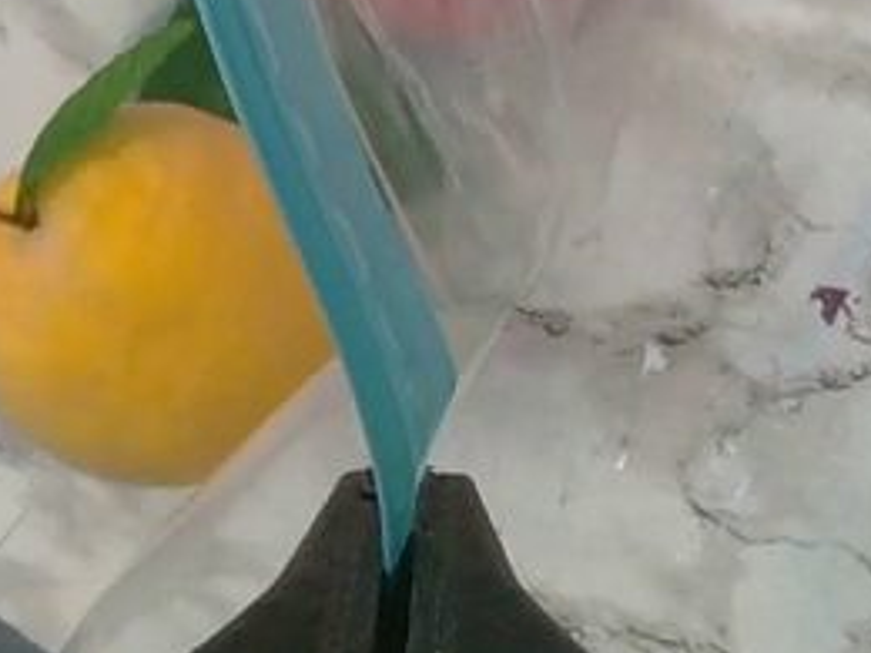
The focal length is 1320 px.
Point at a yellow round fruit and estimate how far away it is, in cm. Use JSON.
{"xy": [145, 323], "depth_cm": 23.5}
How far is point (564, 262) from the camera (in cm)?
33.9
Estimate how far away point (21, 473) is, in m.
0.407
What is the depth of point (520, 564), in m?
0.351
